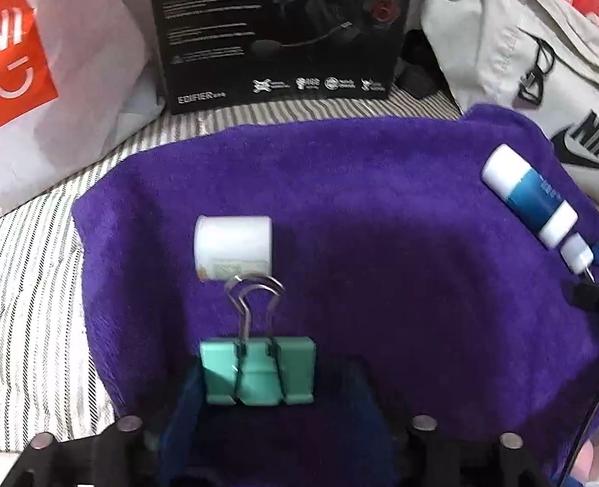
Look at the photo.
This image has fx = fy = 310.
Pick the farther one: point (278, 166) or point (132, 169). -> point (278, 166)
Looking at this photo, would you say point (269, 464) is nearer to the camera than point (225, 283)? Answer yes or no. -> Yes.
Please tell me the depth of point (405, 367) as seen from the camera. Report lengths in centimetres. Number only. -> 12.2
